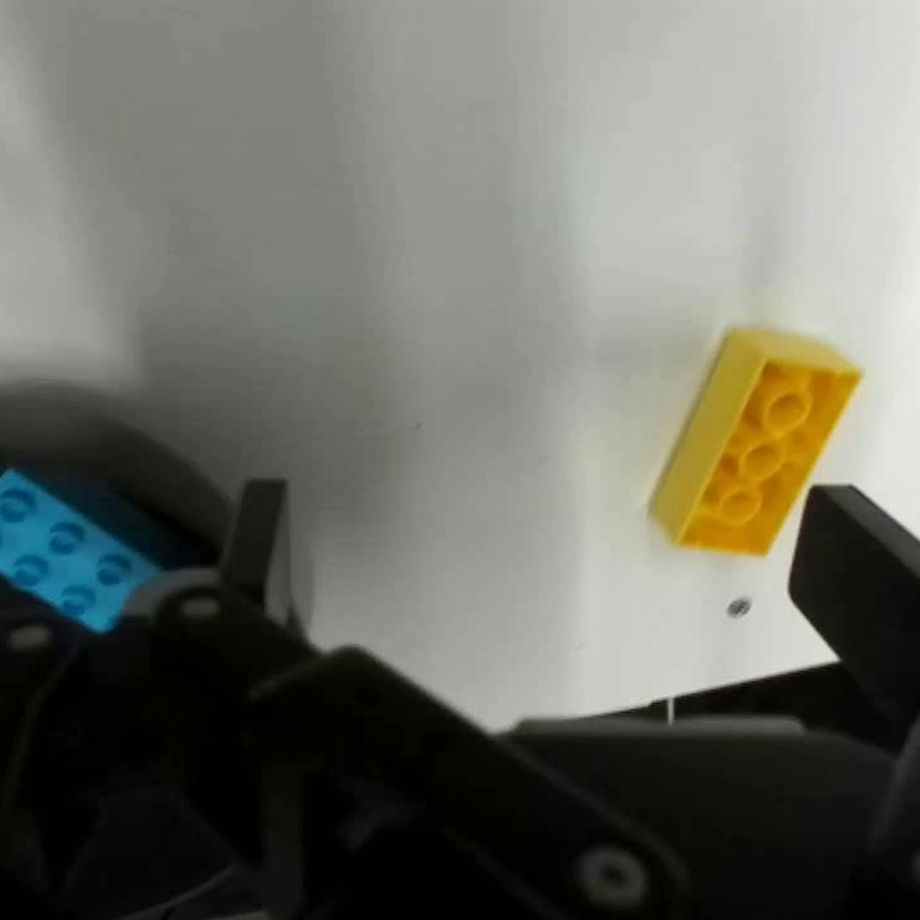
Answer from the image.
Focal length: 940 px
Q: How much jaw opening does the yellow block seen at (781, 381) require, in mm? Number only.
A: 38
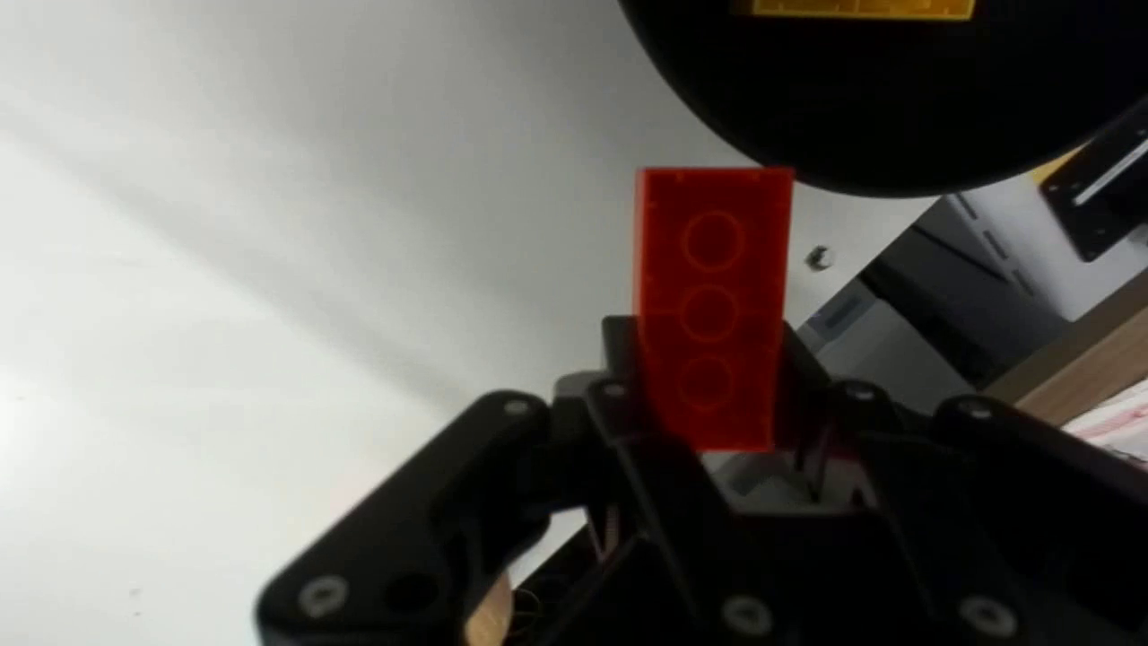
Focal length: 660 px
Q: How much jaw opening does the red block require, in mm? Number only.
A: 33
